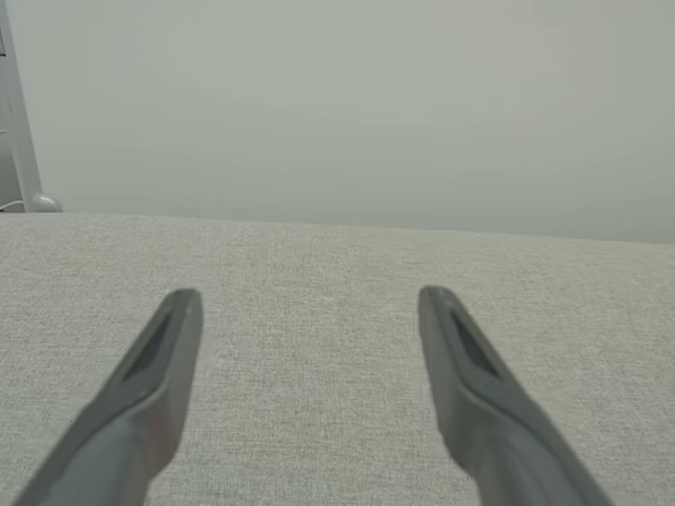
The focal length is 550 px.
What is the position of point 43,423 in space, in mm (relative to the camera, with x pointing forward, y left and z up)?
(260, 148, -86)

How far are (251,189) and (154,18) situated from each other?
22.8cm

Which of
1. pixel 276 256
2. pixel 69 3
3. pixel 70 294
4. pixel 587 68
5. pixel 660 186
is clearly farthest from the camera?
pixel 660 186

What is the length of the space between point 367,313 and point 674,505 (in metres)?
0.186

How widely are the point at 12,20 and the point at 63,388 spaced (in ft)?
1.649

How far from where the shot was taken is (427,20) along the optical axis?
1.975ft

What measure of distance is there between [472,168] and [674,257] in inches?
10.14

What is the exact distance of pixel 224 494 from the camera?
0.241 m

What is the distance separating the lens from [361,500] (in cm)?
24.7

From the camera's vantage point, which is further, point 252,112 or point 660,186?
point 660,186

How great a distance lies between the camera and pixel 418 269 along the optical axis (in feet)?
1.374

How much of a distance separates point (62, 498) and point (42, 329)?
29.4 cm

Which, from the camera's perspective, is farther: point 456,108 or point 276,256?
point 456,108

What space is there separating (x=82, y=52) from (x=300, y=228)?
1.180ft

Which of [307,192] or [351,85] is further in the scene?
[307,192]

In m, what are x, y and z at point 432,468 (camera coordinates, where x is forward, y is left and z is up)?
(0.266, -0.045, -0.104)

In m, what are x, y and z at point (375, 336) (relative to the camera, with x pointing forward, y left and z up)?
(0.342, -0.023, -0.052)

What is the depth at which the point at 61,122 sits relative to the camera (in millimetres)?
650

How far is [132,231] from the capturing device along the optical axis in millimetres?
438

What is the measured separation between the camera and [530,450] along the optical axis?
0.072 meters

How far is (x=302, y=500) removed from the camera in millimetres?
244

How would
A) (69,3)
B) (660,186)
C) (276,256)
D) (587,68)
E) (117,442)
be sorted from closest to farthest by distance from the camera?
(117,442) < (276,256) < (69,3) < (587,68) < (660,186)

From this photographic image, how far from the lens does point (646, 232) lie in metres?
0.759
